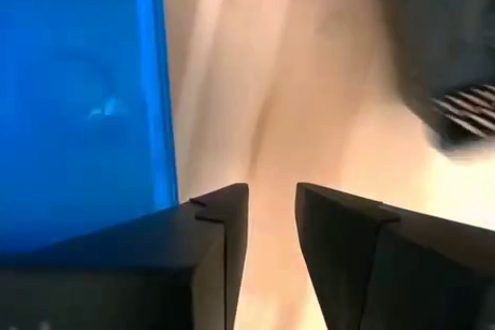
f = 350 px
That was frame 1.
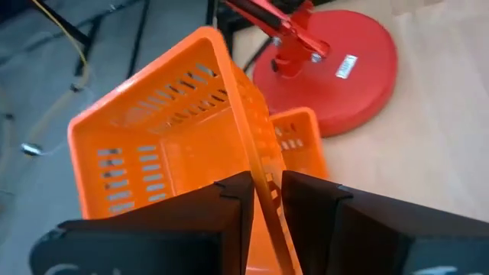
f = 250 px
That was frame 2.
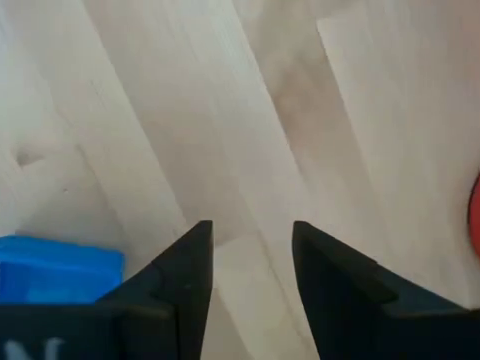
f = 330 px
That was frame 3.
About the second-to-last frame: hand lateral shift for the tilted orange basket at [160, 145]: Left: 7.4 cm
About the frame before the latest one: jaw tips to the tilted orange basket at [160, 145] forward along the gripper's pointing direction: 7.4 cm
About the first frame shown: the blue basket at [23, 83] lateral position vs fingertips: Left: 12.7 cm
